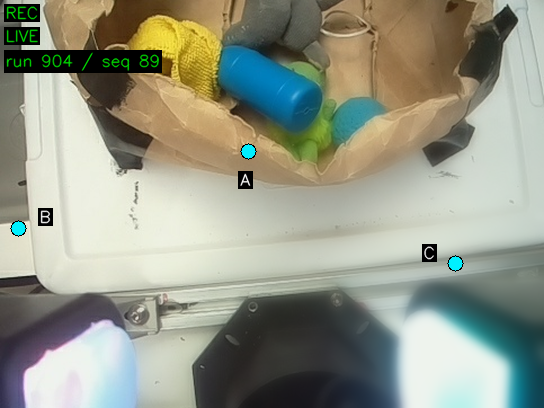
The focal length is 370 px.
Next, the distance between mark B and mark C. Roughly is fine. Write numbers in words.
Three hundred forty-five millimetres.

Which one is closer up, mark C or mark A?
Mark A.

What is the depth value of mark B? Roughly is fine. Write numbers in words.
Two hundred eighty-eight millimetres.

